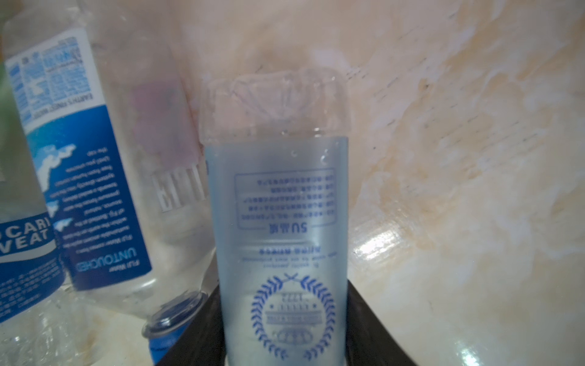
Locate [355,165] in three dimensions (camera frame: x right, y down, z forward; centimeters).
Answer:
(4.1, -0.5, 11.9)

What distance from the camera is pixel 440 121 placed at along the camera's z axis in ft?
0.369

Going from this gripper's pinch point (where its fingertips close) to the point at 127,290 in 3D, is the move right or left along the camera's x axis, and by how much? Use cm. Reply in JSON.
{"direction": "left", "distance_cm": 6.0}

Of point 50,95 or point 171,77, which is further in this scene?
point 171,77

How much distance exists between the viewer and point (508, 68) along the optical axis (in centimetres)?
10.7

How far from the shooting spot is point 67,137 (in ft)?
0.253

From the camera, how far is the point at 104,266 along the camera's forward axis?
7.8 centimetres

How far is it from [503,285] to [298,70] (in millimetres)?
164

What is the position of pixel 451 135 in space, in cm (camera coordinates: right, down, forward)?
(9.2, -2.0, 11.3)

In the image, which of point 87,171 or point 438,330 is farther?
point 438,330

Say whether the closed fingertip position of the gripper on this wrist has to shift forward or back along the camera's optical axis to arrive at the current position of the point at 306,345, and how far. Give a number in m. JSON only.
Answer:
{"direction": "back", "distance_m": 0.026}

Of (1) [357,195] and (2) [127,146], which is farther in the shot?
(1) [357,195]

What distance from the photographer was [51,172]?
0.079m

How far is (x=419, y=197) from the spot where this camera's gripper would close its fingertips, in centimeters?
9.0

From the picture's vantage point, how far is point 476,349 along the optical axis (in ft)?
0.399

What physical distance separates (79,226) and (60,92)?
0.048 m

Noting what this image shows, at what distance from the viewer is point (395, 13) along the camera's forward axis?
11.0 cm

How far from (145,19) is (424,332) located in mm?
245

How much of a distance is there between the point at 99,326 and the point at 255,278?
16.3 cm

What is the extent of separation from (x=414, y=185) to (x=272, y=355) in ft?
0.345

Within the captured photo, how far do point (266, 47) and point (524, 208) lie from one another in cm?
16.6

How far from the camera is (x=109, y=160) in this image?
3.03 inches

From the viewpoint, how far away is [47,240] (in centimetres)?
12.0

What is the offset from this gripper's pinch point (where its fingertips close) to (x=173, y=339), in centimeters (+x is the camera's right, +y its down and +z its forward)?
(-5.0, 2.2, 0.2)

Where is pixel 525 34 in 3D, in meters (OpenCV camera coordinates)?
(0.124, -0.066, 0.105)
